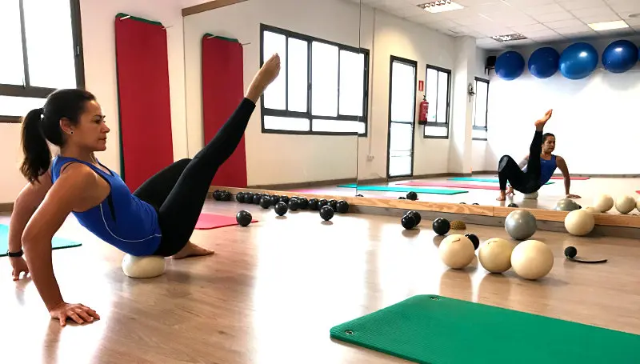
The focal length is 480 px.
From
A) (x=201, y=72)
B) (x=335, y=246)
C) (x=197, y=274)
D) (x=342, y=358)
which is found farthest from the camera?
(x=201, y=72)

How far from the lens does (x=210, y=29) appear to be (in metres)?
6.02

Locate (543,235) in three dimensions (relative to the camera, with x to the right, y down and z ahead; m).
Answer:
(1.55, 0.37, 3.32)

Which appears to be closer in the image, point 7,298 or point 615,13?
point 7,298

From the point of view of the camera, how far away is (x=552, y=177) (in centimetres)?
385

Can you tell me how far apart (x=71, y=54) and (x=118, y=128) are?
88 cm

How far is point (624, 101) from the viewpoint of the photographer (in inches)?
144

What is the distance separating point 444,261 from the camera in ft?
7.73

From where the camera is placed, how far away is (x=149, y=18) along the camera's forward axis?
18.6 feet

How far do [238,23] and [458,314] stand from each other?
5.25 metres

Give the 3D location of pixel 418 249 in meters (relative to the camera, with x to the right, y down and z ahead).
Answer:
(0.59, 0.40, 2.86)

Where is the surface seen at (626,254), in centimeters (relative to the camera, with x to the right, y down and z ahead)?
(175, 42, 274)

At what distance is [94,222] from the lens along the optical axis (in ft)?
6.01

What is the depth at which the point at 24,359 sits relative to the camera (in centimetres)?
131

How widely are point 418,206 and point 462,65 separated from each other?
4.18 feet

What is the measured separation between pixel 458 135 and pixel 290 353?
12.0 feet

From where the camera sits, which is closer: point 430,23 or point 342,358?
point 342,358

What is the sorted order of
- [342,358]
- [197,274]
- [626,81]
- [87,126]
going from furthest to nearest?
1. [626,81]
2. [197,274]
3. [87,126]
4. [342,358]

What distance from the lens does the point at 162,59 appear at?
5727mm

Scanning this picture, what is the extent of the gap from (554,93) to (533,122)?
311 mm

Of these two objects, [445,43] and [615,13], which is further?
[445,43]

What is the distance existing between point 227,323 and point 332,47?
4.80 m

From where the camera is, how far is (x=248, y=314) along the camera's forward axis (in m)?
1.68
